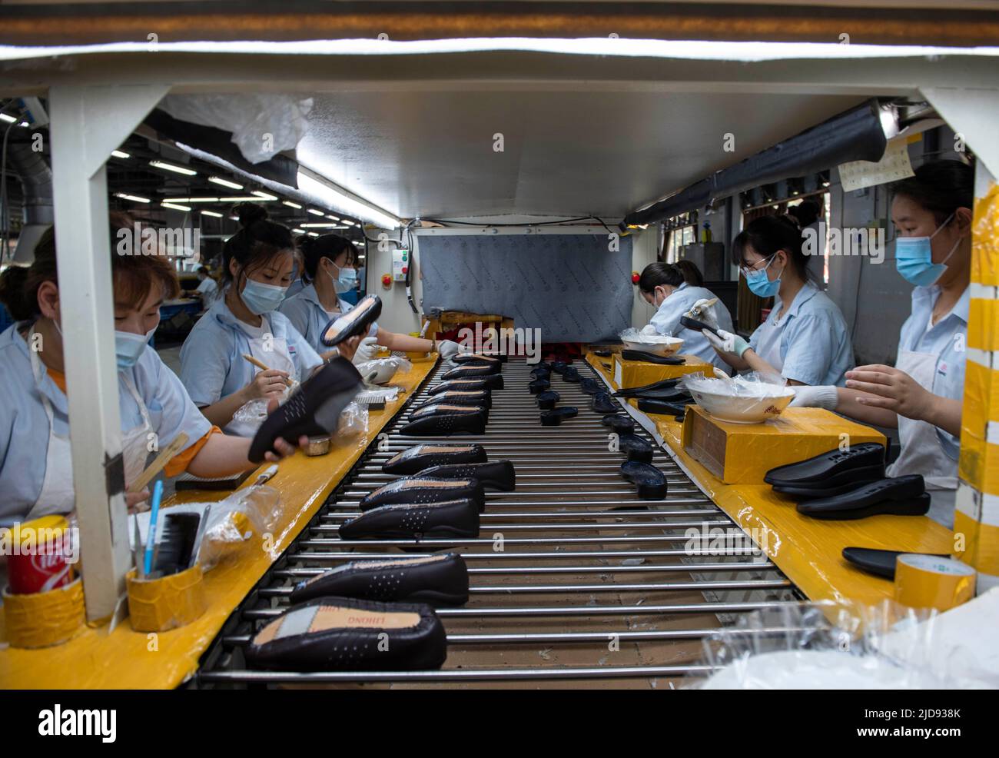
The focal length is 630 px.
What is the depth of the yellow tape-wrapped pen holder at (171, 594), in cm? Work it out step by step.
Edge pixels: (126, 599), (206, 599)
True span ≈ 12.9 cm
Span in the image = 206 - 126 = 80 px
Depth = focal length * true span / span in the image = 630 * 12.9 / 80 = 101.6 cm
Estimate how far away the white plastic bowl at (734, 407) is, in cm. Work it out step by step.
Edge pixels: (691, 395), (793, 395)
True span ≈ 28.6 cm
Span in the image = 793 - 691 = 102 px
Depth = focal length * true span / span in the image = 630 * 28.6 / 102 = 176.6 cm
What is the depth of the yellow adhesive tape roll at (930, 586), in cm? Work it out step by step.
Edge pixels: (894, 583), (976, 583)
True span ≈ 13.4 cm
Span in the image = 976 - 894 = 82 px
Depth = focal length * true span / span in the image = 630 * 13.4 / 82 = 103.0 cm
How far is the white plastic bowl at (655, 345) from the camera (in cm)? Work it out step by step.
Edge pixels: (621, 338), (680, 348)
True span ≈ 32.9 cm
Span in the image = sqrt((680 - 621)^2 + (348 - 338)^2) = 60 px
Depth = focal length * true span / span in the image = 630 * 32.9 / 60 = 345.4 cm
